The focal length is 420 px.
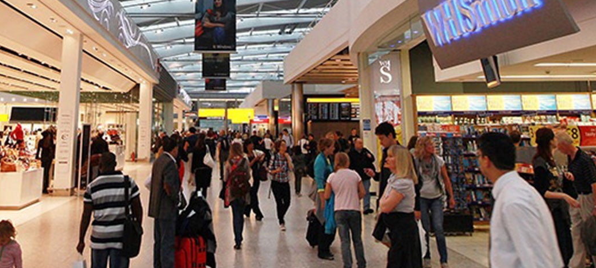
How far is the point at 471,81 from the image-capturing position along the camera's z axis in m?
11.0

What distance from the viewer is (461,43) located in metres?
5.44

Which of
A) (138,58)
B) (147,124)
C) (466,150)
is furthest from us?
(147,124)

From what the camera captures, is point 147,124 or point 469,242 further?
point 147,124

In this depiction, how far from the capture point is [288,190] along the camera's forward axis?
7359mm

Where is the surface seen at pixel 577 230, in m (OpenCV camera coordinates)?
(3.02, 1.04, 5.27)

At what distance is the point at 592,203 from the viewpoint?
194 inches

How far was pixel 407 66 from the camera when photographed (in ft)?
35.7

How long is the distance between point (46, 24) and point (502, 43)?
943 cm

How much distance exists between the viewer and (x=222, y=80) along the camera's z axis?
22.6 metres

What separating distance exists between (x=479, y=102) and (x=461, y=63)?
5.66 meters

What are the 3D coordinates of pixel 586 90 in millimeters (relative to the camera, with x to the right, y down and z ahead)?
(6839, -1128, 11261)

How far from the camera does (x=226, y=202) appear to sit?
6.51m

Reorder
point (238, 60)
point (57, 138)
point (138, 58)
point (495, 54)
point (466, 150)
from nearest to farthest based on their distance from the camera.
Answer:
point (495, 54) < point (466, 150) < point (57, 138) < point (138, 58) < point (238, 60)

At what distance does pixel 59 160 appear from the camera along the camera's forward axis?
9798mm

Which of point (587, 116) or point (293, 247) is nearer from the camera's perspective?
point (293, 247)

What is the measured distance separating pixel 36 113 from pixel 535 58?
27.2 meters

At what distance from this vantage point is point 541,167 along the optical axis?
460cm

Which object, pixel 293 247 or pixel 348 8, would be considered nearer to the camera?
pixel 293 247

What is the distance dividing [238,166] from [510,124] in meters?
6.43

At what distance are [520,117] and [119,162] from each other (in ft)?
54.9

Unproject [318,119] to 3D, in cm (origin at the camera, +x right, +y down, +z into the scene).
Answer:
(77, -75, 1963)

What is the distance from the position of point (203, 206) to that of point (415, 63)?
26.6 feet
